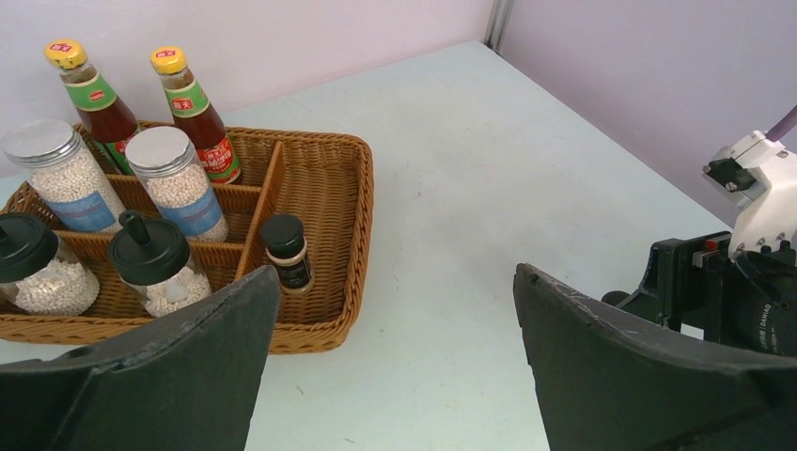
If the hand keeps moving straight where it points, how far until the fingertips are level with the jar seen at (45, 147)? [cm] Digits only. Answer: 21.3
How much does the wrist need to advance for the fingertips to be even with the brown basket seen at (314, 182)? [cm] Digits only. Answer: 33.2
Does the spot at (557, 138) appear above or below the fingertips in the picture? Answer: above
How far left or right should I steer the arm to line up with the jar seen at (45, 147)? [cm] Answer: left by 32.8
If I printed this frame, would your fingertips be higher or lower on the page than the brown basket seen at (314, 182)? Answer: lower
